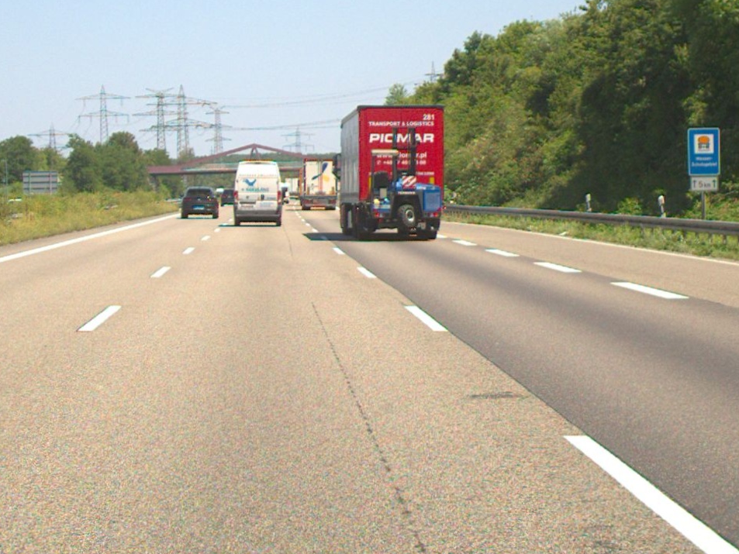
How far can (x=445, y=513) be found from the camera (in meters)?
12.4

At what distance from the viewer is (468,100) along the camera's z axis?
78.2 metres

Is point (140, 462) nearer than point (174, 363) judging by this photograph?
Yes

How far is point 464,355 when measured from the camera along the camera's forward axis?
23.8m

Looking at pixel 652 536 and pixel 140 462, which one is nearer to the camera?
pixel 652 536

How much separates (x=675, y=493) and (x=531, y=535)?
1.85 meters

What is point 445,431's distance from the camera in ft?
54.2

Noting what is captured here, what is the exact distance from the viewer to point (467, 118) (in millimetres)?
78115

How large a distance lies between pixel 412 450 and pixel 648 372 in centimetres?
661

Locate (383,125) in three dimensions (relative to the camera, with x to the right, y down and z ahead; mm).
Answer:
(413, -4401, 77821)

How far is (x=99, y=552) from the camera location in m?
11.0

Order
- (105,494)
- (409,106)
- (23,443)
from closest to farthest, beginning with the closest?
1. (105,494)
2. (23,443)
3. (409,106)

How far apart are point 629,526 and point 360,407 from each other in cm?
649

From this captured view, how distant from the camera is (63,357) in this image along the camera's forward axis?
76.6ft

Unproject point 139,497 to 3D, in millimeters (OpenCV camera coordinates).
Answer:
(-1125, 1071, 12988)

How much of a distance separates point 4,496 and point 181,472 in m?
1.38

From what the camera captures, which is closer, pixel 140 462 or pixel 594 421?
pixel 140 462

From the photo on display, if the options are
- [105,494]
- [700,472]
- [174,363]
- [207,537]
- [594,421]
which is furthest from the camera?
[174,363]

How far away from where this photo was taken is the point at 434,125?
78.4m

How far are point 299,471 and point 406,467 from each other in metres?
0.63

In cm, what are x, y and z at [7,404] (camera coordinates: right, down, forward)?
(-251, 87, 1833)

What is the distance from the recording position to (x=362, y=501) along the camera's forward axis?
12.8 metres

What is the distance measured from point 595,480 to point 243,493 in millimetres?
1896
